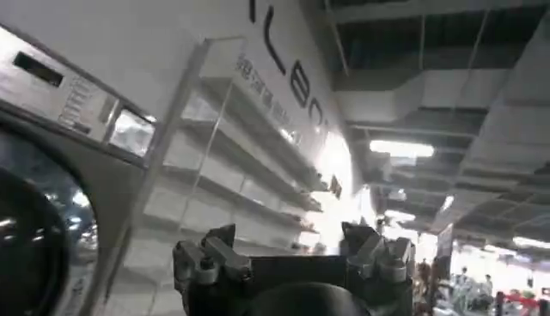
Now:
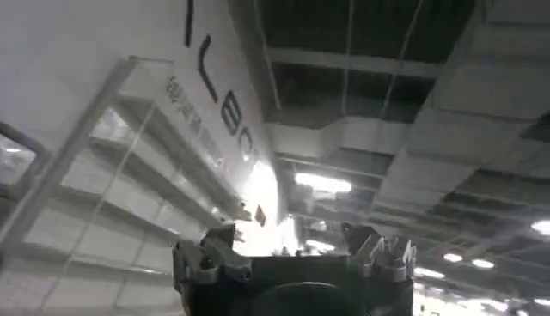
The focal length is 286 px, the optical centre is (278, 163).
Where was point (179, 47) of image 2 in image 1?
[245, 23]
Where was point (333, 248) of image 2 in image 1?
[413, 218]
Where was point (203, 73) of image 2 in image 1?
[269, 47]
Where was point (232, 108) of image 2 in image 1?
[300, 79]
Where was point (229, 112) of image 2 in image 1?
[298, 84]
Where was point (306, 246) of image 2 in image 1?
[385, 216]
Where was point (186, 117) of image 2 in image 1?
[259, 92]
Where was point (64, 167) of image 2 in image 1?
[164, 148]
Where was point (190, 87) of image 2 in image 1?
[259, 62]
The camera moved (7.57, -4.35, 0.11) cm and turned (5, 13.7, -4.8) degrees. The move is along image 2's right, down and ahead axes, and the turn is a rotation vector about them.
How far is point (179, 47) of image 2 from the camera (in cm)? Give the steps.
Match in image 1: (245, 23)
Lens distortion: small
Corrected for the turn = (245, 23) rotated by (-5, -13.7, 4.8) degrees = (186, 41)
Shift in x = 186 - 179 = 7 px, too small to triangulate
Estimated depth ≈ 235.6 cm
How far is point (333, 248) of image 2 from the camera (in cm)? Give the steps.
Match in image 1: (413, 218)
Lens distortion: small
Corrected for the turn = (413, 218) rotated by (-5, -13.7, 4.8) degrees = (333, 247)
Shift in y = 247 - 248 = -1 px, too small to triangulate
Estimated depth ≈ 754.2 cm
